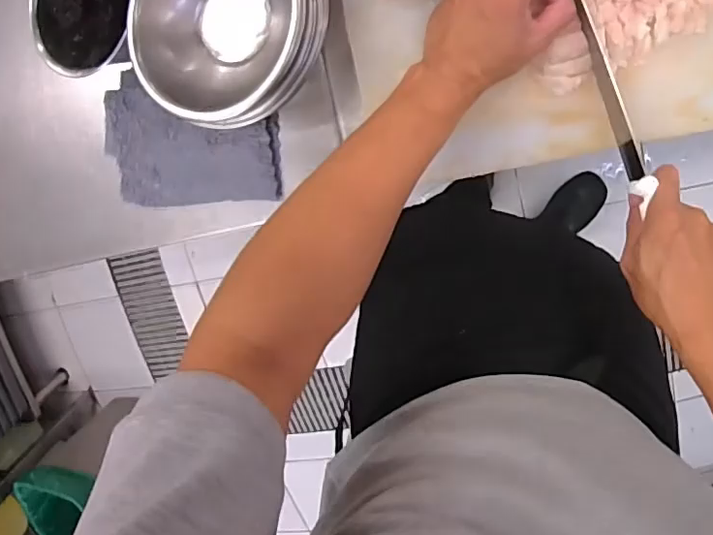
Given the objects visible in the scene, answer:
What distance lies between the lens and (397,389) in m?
0.498

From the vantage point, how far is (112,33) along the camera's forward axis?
1.487 ft

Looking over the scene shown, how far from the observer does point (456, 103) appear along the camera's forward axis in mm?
414

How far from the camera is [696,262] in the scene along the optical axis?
36.4 cm

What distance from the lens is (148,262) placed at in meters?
1.598

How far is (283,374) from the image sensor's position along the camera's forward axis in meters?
0.332

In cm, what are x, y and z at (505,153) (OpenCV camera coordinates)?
(12.3, -9.5, 47.7)

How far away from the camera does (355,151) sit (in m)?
0.392

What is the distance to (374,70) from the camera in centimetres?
47.5

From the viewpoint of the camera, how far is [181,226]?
593mm

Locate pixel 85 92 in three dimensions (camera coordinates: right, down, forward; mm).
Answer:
(-300, -167, 570)
